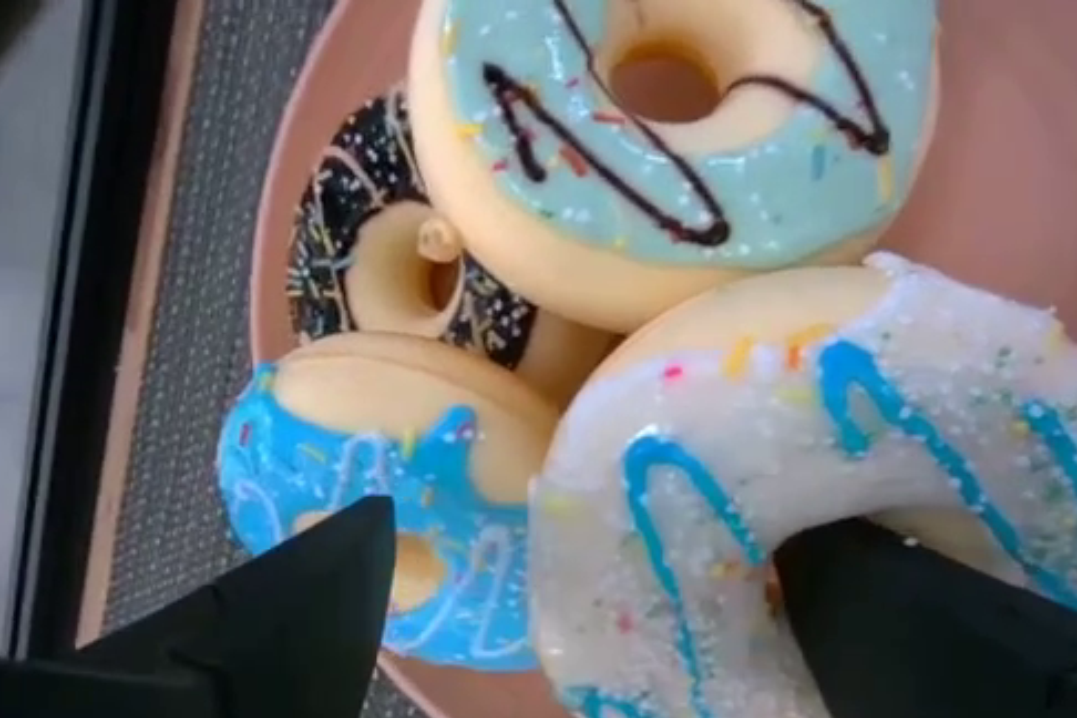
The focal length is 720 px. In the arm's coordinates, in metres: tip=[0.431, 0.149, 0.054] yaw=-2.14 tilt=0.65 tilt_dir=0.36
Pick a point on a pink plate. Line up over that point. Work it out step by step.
Pink plate: at (1051, 222)
Where the gripper would land: (590, 531)
Offset right in the image ≈ 0.061 m
Offset up in the image ≈ 0.047 m
Image right, in the arm's axes = (cos(yaw), sin(yaw)) = (cos(-2.14), sin(-2.14)) = (-0.539, -0.842)
Image up, in the arm's axes = (-sin(yaw), cos(yaw)) = (0.842, -0.539)
Move = offset right × image right + offset up × image up = 0.061 × (-0.539, -0.842) + 0.047 × (0.842, -0.539) = (0.007, -0.077) m
Target = tip + move = (0.431, 0.149) + (0.007, -0.077) = (0.438, 0.072) m
Length of the move = √(0.007² + (-0.077)²) = 0.077 m
Lined up before moving (within 0.02 m)? 0.077 ≥ 0.02, so no
